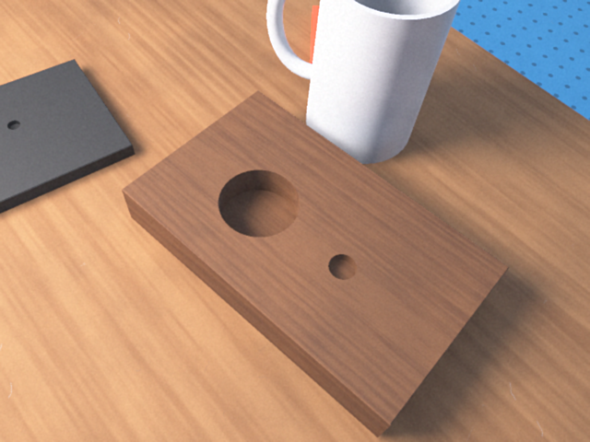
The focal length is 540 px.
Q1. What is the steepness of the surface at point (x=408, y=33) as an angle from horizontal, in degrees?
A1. ~90°

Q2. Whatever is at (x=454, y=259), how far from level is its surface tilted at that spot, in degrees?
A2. ~0°

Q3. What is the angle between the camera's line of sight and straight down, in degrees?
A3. ~33°

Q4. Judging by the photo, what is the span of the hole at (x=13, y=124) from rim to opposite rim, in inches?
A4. ~0.3 inches

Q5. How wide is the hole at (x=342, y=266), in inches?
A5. ~0.6 inches

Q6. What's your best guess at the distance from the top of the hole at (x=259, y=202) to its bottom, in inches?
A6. ~0.8 inches

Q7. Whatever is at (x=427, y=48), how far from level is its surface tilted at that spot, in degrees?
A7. ~90°

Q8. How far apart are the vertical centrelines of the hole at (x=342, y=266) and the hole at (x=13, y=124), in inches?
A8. ~8.8 inches

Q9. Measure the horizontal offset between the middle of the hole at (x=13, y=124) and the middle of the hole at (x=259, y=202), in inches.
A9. ~6.6 inches

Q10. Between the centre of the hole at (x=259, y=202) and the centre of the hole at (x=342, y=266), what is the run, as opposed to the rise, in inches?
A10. ~2.3 inches

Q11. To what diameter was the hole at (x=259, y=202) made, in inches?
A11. ~1.8 inches

